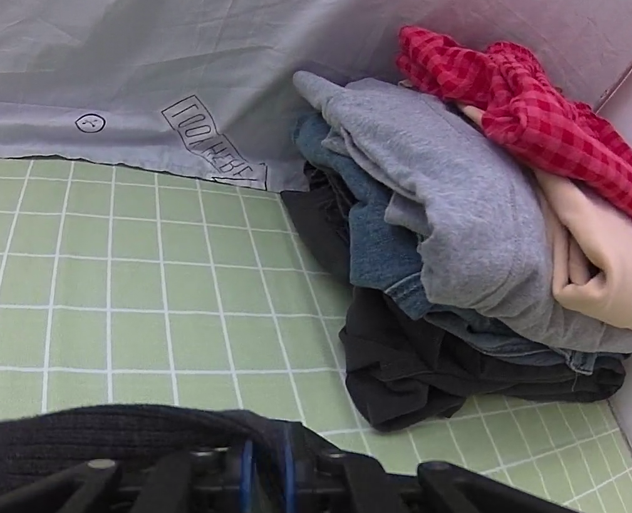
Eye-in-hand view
Is it point 41,140 or point 540,132 that's closer to the camera?
Point 540,132.
Quick one: depth of point 69,162 in m?
0.364 m.
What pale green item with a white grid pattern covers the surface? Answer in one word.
Cloth
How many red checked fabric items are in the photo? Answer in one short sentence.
There is one red checked fabric item.
What distance is the pale printed sheet at 76,8 from the camera at in m?
0.309 m.
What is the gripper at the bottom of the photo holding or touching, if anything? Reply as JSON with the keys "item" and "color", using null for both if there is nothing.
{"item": "ribbed fabric", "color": "black"}
Depth to point 547,288, please. Measure in m.
0.233 m.
